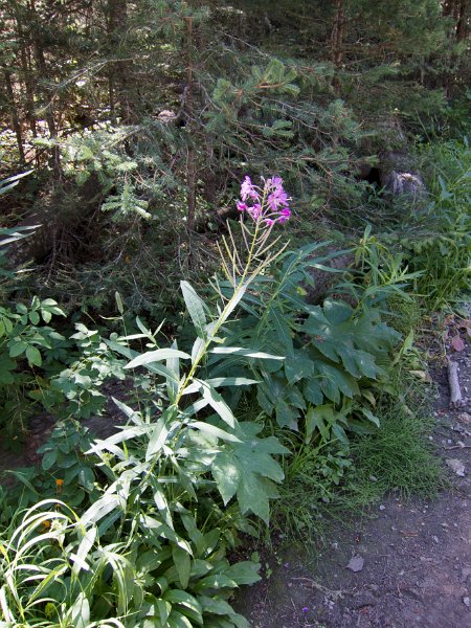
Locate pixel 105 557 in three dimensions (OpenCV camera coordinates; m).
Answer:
(-0.44, 0.81, 1.84)

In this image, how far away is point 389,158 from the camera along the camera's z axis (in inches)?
197

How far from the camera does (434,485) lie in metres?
2.87

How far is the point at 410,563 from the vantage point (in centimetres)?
254

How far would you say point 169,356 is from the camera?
190cm

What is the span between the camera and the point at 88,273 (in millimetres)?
3041

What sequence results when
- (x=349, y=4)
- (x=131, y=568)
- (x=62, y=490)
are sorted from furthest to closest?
1. (x=349, y=4)
2. (x=62, y=490)
3. (x=131, y=568)

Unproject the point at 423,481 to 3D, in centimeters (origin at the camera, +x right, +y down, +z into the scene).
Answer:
(98, 88, 288)

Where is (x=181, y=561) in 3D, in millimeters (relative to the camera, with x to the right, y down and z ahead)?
(-206, 944, 2100)

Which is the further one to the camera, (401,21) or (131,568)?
(401,21)

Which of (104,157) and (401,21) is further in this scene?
(401,21)

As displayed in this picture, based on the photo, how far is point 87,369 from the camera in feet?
7.55

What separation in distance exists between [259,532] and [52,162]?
2532 mm

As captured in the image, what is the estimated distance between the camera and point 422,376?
344cm

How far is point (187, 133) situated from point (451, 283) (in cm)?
224

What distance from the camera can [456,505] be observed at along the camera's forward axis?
280cm

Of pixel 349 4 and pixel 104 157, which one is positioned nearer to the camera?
pixel 104 157

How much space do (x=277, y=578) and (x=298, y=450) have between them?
0.65 meters

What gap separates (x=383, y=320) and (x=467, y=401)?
2.33 ft

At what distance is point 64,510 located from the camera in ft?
7.33

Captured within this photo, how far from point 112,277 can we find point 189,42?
1347 millimetres

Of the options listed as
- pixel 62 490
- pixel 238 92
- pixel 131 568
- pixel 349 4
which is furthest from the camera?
pixel 349 4

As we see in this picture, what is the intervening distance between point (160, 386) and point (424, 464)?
151cm
